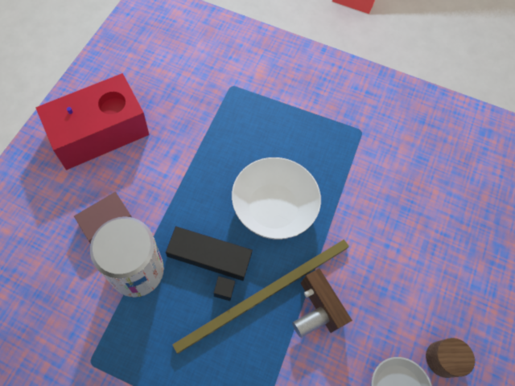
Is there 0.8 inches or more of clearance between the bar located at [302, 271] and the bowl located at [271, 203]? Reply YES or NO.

YES

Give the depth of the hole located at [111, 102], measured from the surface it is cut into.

0.6 inches

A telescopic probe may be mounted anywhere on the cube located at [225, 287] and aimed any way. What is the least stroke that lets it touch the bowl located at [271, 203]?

2.7 inches

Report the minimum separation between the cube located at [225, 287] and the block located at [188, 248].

0.3 inches

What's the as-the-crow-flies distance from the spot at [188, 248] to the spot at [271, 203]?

5.5 inches

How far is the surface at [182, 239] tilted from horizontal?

0°

